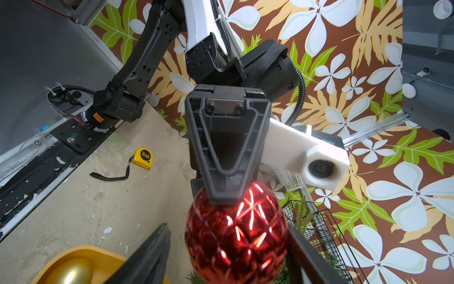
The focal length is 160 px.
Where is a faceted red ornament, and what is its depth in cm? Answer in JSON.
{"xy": [235, 238], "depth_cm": 6.8}
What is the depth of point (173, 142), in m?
0.695
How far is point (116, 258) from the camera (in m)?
0.290
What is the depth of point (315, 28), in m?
0.560
